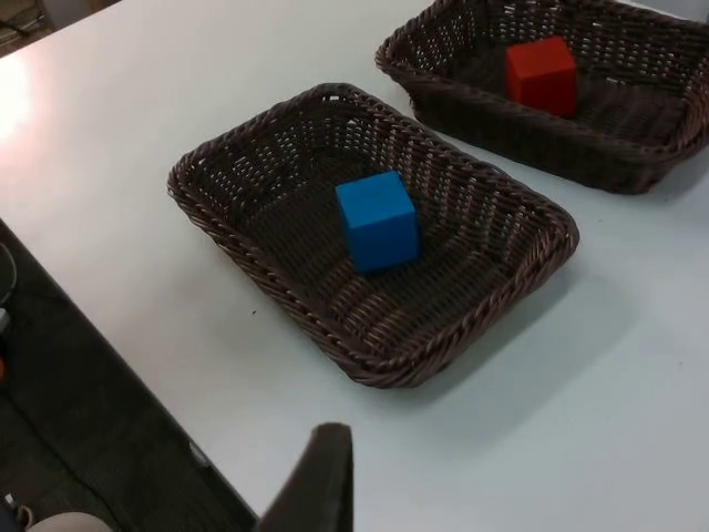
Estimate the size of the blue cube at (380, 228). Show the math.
Physical size ≈ 6.9 cm
Endpoints: (368, 178), (390, 266)
Size in pixels = √((390 - 368)² + (266 - 178)²) = 91 px
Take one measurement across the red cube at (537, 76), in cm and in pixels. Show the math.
Physical size ≈ 5.8 cm
Endpoints: (506, 76), (575, 76)
Size in pixels = 575 - 506 = 69 px
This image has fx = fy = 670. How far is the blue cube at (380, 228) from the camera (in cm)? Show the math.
Distance = focal length × physical size / size in pixels = 670 × 6.9 / 91 = 50.8 cm
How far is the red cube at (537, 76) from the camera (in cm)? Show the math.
Distance = focal length × physical size / size in pixels = 670 × 5.8 / 69 = 56.3 cm
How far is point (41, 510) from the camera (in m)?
1.30
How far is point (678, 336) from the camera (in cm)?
46.3
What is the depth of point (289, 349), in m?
0.49
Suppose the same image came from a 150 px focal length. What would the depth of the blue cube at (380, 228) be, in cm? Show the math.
Distance = focal length × physical size / size in pixels = 150 × 6.9 / 91 = 11.4 cm
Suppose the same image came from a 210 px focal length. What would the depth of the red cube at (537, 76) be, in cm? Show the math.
Distance = focal length × physical size / size in pixels = 210 × 5.8 / 69 = 17.7 cm
